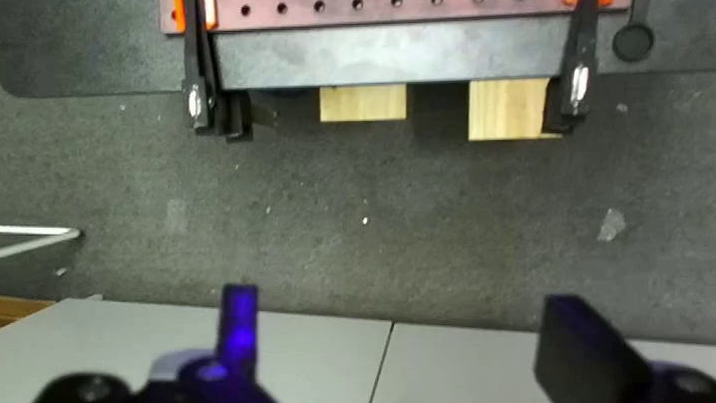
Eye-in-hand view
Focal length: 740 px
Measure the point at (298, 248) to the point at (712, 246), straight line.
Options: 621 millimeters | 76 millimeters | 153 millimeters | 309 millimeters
621 millimeters
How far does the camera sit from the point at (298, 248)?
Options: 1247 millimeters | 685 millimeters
1247 millimeters
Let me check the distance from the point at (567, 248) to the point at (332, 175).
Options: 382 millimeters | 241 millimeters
382 millimeters
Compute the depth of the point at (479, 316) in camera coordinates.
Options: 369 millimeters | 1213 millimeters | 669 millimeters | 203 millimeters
1213 millimeters
